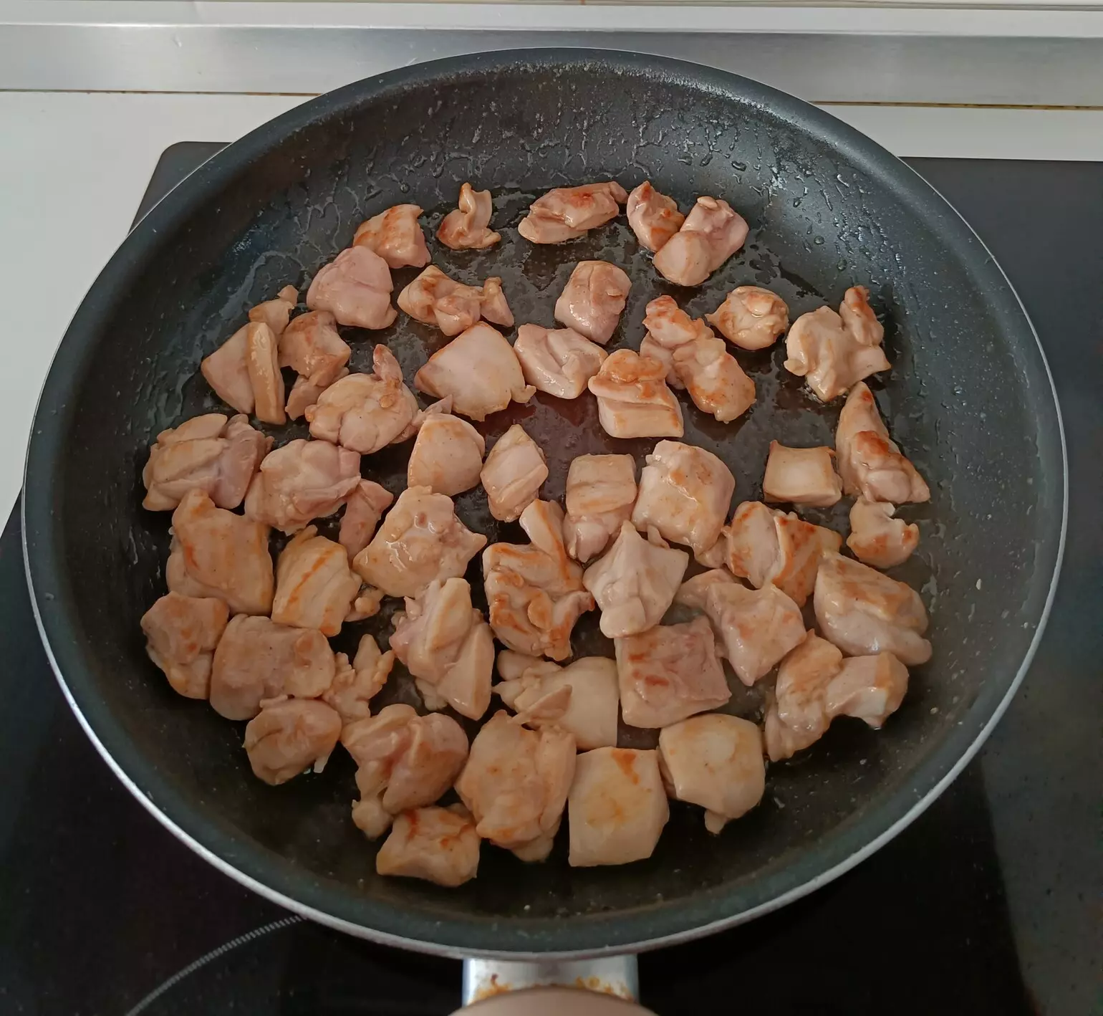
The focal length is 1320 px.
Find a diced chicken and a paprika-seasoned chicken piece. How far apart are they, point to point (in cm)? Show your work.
Diced chicken: at (220, 556), depth ≈ 36.3 cm
Paprika-seasoned chicken piece: at (417, 545), depth ≈ 36.8 cm
Gap in the image plane ≈ 5.4 cm
Depth gap = 36.8 − 36.3 = 0.5 cm
Distance = √(gap in the image plane² + depth gap²) = √(5.4² + 0.5²) = 5.4 cm
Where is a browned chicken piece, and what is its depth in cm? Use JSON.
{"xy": [535, 587], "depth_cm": 36.7}
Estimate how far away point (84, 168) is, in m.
0.460
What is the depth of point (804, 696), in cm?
34.7
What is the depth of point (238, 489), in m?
0.381
